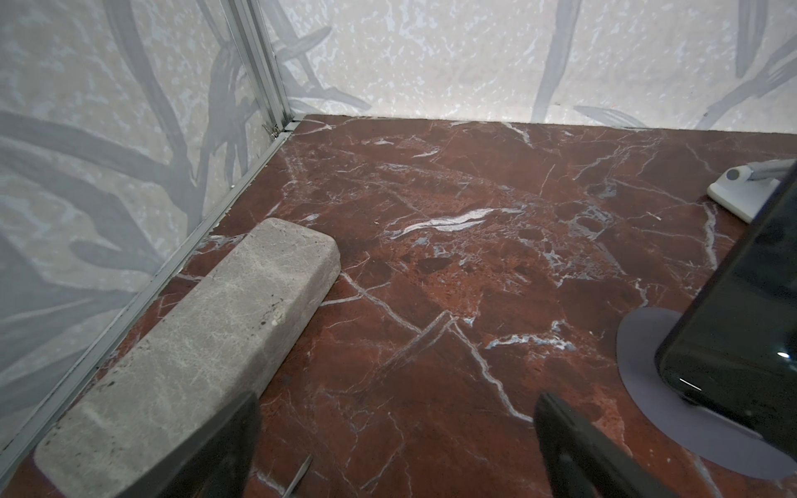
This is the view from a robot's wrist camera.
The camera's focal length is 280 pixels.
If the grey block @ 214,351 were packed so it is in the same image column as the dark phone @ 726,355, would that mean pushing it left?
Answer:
no
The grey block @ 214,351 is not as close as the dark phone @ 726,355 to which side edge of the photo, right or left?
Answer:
right
